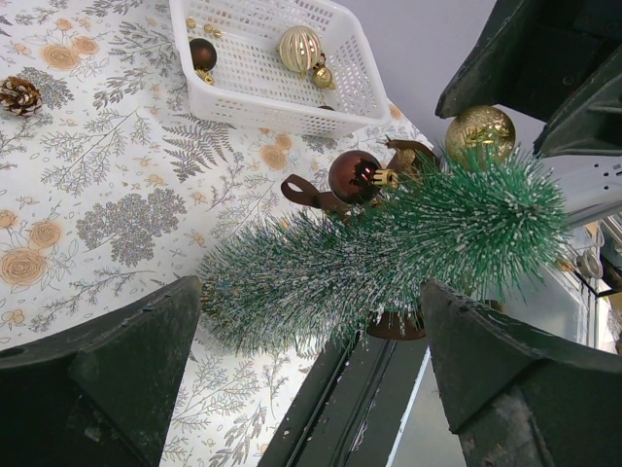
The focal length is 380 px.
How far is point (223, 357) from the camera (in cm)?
45.8
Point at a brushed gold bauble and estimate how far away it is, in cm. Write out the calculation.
Location: (298, 48)
Edges: (284, 33), (315, 64)
Span in the image = √((315 - 284)² + (64 - 33)²) = 44 px
True span ≈ 7.4 cm
Depth = focal length · true span / span in the image = 380 · 7.4 / 44 = 63.9 cm
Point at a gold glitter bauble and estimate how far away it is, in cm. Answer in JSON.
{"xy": [482, 125], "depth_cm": 20.6}
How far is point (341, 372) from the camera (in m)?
0.54
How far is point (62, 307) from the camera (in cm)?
39.3
